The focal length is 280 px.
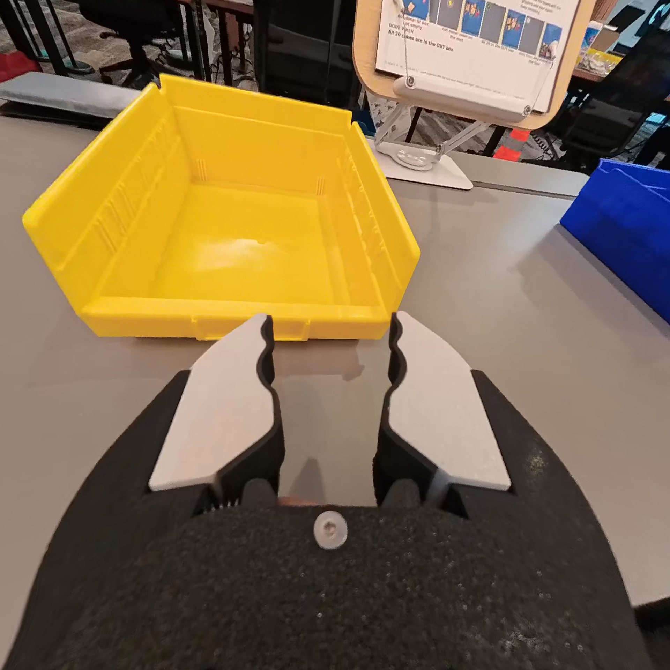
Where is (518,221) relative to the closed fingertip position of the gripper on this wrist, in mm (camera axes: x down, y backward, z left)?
(-189, -346, -320)

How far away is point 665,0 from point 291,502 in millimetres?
7203

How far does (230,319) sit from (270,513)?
15.7 cm

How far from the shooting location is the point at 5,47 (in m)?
2.296

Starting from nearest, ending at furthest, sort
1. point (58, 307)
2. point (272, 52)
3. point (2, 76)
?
1. point (58, 307)
2. point (272, 52)
3. point (2, 76)

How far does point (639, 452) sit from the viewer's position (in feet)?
0.797

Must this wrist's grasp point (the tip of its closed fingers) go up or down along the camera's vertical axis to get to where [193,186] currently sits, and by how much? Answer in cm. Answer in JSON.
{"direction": "up", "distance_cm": 18.3}

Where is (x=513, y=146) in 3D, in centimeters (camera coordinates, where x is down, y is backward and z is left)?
(-114.6, -171.1, -108.6)

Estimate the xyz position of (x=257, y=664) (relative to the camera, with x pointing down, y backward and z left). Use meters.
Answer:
(0.043, -0.036, 0.010)

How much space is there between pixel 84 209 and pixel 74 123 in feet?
1.287

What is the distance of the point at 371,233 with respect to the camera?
0.250 m

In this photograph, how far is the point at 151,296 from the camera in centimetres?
24.5

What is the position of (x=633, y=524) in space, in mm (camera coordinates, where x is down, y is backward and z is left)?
(137, -204, -217)

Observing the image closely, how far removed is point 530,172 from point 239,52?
3.786m

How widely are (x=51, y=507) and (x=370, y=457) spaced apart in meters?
0.184

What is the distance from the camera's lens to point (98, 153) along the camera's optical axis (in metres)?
0.189

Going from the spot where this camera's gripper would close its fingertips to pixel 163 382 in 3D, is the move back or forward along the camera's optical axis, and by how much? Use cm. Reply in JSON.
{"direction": "forward", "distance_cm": 6.1}

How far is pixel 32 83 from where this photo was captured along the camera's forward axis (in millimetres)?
397

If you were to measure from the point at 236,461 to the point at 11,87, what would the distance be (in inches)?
25.01

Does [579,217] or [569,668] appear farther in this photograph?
[579,217]

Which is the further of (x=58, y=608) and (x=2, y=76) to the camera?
(x=2, y=76)

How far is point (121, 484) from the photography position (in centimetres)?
6.0

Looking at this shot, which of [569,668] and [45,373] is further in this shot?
[45,373]

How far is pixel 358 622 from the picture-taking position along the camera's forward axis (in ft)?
0.130

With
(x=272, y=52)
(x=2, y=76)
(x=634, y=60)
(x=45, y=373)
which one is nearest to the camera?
(x=45, y=373)

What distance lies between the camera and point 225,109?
0.323 meters

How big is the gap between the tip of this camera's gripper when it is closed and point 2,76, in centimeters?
253.8
